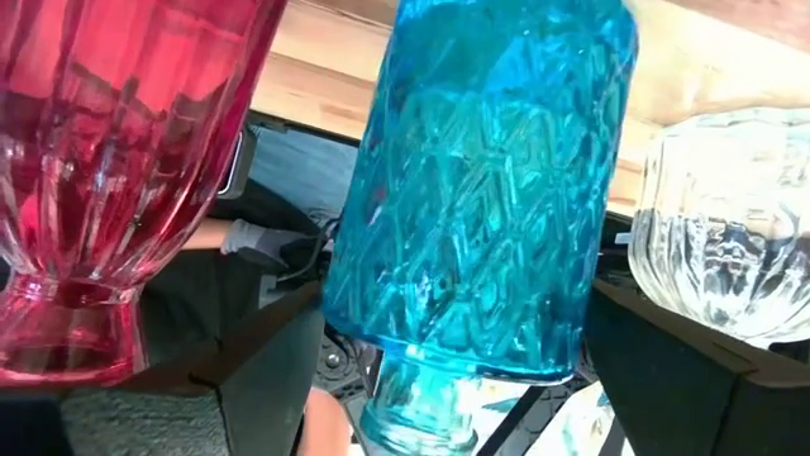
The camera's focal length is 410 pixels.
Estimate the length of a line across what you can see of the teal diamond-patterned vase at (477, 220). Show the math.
Actual size: about 5.7 cm
Opposite edges: (349, 196), (598, 244)
Apparent size = sqrt((598 - 349)^2 + (244 - 196)^2) = 254 px
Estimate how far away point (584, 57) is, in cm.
8.4
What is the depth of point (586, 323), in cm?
9.8
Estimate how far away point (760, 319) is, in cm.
12.3
